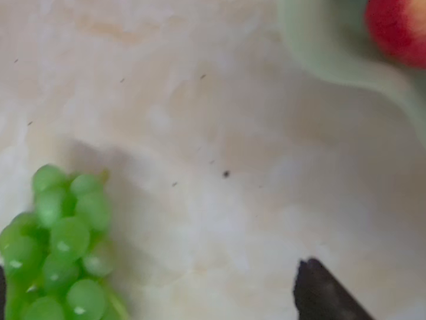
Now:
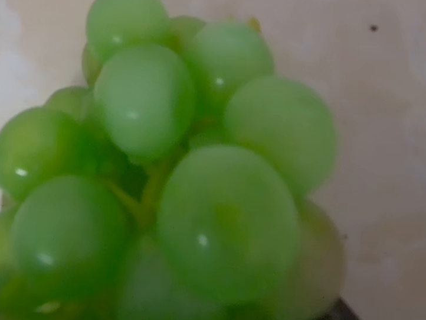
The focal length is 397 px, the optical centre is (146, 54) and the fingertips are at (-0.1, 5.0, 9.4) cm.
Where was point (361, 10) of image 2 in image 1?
[172, 175]
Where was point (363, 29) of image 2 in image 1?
[171, 183]
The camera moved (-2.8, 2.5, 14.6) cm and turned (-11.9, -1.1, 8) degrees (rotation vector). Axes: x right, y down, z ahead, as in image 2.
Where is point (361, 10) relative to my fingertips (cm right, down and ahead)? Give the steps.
Match in image 1: (172, 175)
Lens distortion: small
Without the rotation = (172, 175) rotated by (11.9, 1.1, -8) degrees = (189, 84)
Parallax in x = 189 − 361 = -172 px
Pixels from centre = 189 − 146 = 43 px
Depth = (focal length × move right − pixels from centre × move ahead) ÷ parallax = (397 × (-2.8) − 43 × 14.6) ÷ (-172) = (-1111.6 − 627.8) ÷ (-172) = -1739.4 ÷ (-172) = 10.1 cm
Right of the camera = (x − centre x) × depth ÷ focal length = (361 − 146) × 10.1 ÷ 397 = 5.5 cm
Down from the camera = (y − centre y) × depth ÷ focal length = (10 − 54) × 10.1 ÷ 397 = -1.1 cm
From the fingertips = (right, down, depth) − fingertips = (5.5, -1.1, 10.1) − (-0.1, 5.0, 9.4) = (5.6, -6.1, 0.7) cm
Between the fingers? no
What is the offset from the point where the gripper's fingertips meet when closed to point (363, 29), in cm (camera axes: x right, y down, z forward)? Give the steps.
Match in image 1: (171, 183)
Lens distortion: small
Without the rotation = (171, 183) rotated by (11.9, 1.1, -8) degrees = (189, 92)
Parallax in x = 189 − 363 = -174 px
Pixels from centre = 189 − 146 = 43 px
Depth = (focal length × move right − pixels from centre × move ahead) ÷ parallax = (397 × (-2.8) − 43 × 14.6) ÷ (-174) = (-1111.6 − 627.8) ÷ (-174) = -1739.4 ÷ (-174) = 10.0 cm
Right of the camera = (x − centre x) × depth ÷ focal length = (363 − 146) × 10.0 ÷ 397 = 5.5 cm
Down from the camera = (y − centre y) × depth ÷ focal length = (29 − 54) × 10.0 ÷ 397 = -0.6 cm
From the fingertips = (right, down, depth) − fingertips = (5.5, -0.6, 10.0) − (-0.1, 5.0, 9.4) = (5.6, -5.6, 0.6) cm
Between the fingers? no
